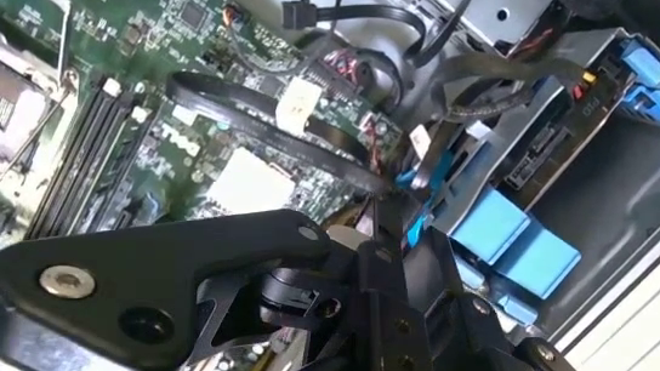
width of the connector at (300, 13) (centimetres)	1.8
